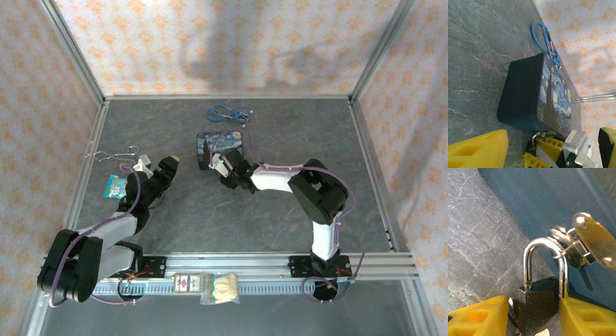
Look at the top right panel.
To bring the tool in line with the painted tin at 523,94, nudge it left.
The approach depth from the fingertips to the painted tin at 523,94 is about 12 cm.
